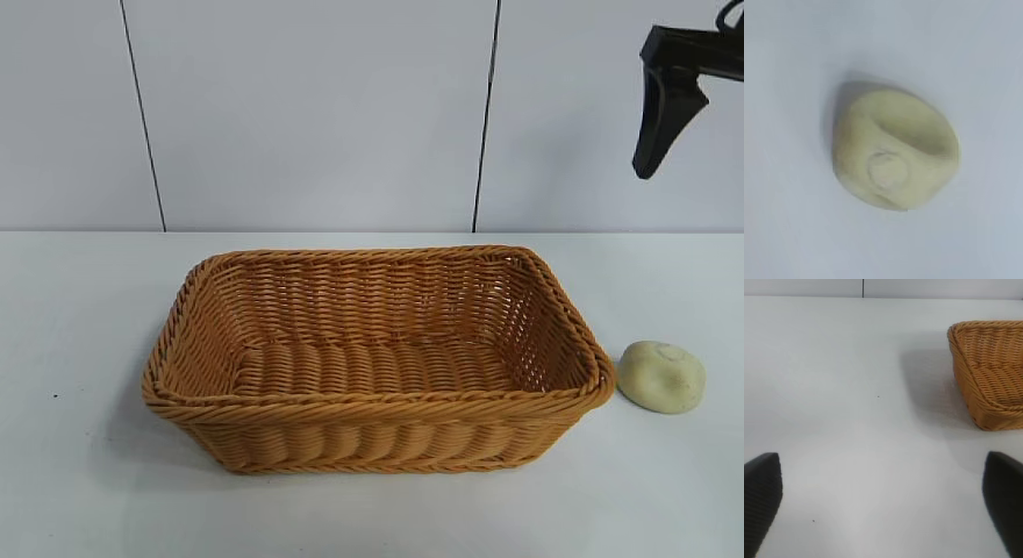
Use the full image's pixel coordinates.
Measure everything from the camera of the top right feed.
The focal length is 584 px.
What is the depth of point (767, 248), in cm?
32.6
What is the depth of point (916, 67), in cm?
30.3
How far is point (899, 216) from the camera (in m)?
0.31
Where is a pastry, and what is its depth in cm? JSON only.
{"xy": [895, 149], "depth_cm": 26.9}
